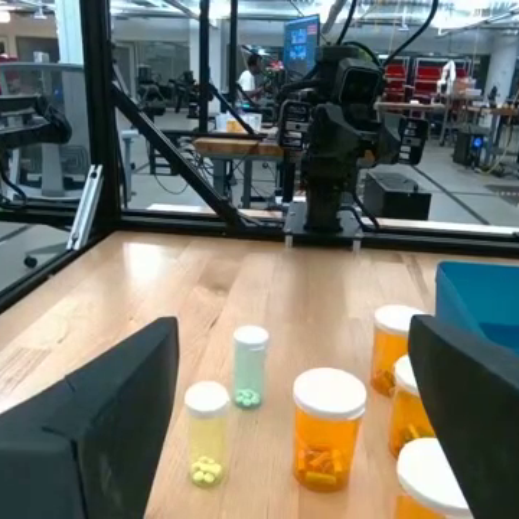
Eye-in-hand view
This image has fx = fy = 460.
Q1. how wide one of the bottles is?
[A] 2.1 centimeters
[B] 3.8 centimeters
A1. [B]

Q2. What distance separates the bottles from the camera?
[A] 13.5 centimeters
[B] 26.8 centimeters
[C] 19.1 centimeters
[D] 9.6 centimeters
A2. [B]

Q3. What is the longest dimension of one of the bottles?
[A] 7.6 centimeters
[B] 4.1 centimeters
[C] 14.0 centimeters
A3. [A]

